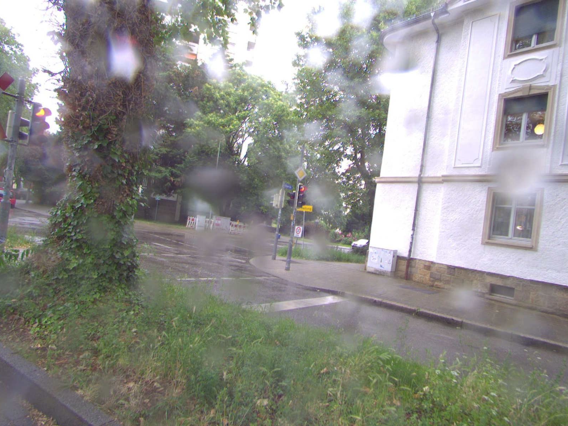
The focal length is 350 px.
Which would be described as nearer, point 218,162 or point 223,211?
point 218,162

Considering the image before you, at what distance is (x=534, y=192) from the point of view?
34.1ft

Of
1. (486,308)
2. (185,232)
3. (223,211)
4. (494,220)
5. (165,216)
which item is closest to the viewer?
(486,308)

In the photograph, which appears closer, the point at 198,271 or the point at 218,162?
the point at 198,271

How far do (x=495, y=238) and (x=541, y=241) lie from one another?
1.30 meters

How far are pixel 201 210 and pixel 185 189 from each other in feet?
28.9

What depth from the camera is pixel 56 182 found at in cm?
3790

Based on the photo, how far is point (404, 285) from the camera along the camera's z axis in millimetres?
12146

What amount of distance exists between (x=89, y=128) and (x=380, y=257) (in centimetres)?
1180

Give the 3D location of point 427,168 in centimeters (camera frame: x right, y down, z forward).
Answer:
(549, -162, 1335)

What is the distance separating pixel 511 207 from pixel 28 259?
43.4ft

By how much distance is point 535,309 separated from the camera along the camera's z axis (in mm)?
9909

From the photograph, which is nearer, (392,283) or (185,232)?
(392,283)

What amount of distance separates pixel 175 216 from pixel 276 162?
19803 millimetres

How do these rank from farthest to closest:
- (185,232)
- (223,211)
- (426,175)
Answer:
(223,211), (185,232), (426,175)

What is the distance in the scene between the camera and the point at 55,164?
124 ft

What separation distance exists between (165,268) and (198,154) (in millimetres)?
25901

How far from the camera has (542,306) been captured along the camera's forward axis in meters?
9.80

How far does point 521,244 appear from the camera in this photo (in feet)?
34.1

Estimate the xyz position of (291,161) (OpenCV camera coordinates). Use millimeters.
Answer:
(783, -5132, 36431)

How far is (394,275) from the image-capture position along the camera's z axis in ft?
44.7

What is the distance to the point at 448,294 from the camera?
11.5m

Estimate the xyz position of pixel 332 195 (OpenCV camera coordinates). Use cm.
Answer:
(296, -104, 2126)
